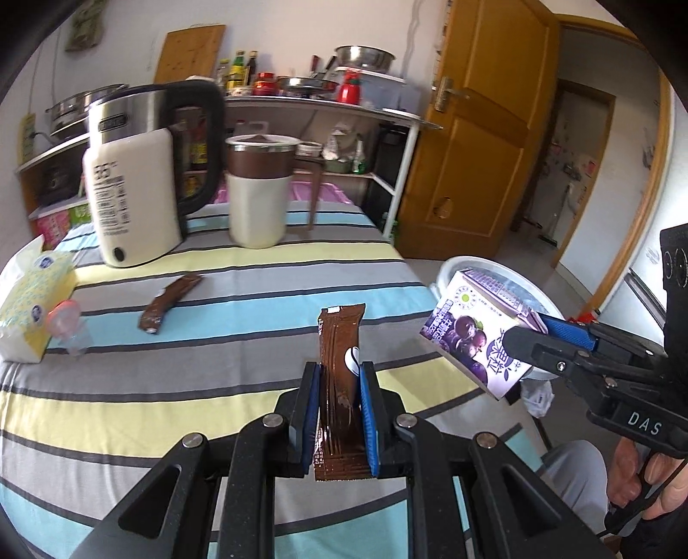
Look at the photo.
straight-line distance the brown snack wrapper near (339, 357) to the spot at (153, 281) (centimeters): 25.0
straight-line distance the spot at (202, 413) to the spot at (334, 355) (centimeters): 11.4
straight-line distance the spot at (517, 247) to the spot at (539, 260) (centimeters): 26.2
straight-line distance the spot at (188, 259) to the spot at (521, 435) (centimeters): 40.9
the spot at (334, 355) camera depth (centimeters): 12.4
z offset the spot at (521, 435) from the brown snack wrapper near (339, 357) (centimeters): 5.2
